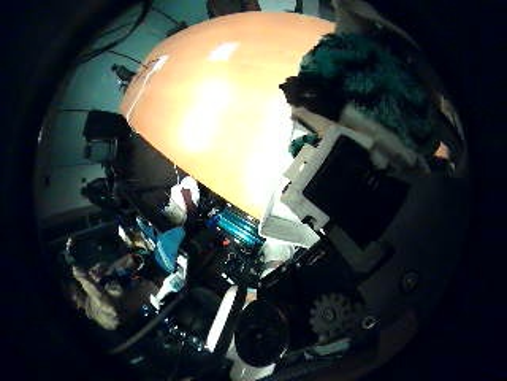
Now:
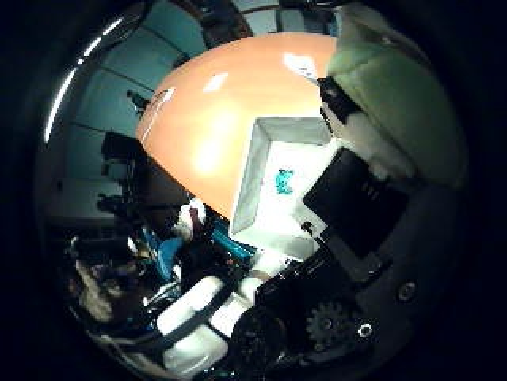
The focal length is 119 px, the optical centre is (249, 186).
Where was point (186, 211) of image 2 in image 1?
[177, 192]
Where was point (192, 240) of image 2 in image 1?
[186, 222]
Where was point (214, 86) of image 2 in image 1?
[220, 55]
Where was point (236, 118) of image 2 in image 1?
[250, 94]
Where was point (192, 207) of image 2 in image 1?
[184, 187]
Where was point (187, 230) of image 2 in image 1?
[180, 212]
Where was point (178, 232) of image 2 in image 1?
[170, 214]
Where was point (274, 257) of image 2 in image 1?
[285, 244]
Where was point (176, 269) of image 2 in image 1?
[180, 259]
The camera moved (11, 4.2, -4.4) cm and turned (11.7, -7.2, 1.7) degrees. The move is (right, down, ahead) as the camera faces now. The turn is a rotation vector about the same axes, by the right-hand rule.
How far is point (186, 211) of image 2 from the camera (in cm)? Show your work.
Same point in image 1: (177, 192)
Lens distortion: too large to triangulate
Depth by eye ≈ 118.8 cm
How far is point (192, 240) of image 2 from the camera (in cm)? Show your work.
Same point in image 1: (186, 222)
Lens distortion: too large to triangulate
Depth by eye ≈ 112.8 cm
